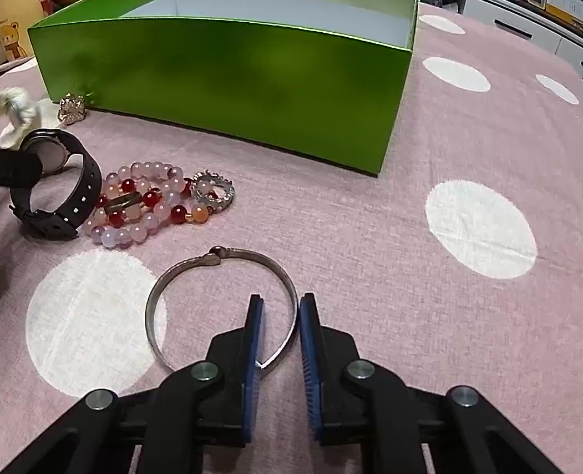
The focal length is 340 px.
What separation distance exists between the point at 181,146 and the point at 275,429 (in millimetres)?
159

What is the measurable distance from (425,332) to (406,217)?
0.061m

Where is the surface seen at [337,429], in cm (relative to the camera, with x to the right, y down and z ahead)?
(1.0, 4.2, 6.6)

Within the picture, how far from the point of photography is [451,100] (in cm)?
24.6

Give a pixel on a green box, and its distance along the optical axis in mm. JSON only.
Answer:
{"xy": [230, 74], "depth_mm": 160}

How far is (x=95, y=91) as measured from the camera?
0.200 m

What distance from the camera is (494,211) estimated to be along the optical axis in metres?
0.172

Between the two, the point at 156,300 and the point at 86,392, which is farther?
the point at 156,300

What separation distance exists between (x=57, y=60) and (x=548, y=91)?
508mm

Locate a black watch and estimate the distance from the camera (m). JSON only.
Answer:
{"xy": [59, 185], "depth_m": 0.167}

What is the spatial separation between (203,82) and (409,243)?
137 mm

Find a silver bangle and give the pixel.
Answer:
[219,307]

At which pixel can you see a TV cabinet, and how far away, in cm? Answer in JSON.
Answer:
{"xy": [508, 6], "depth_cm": 119.0}

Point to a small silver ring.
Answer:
(214, 190)

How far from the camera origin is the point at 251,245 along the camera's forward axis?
0.151 m

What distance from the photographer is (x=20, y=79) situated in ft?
0.855

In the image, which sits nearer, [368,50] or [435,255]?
[368,50]

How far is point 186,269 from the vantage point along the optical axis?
5.57 inches

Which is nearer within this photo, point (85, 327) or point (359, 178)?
point (85, 327)

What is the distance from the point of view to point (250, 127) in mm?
183

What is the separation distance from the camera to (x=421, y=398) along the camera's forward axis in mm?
74

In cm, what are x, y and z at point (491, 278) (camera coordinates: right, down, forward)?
(9.7, 2.1, 14.5)
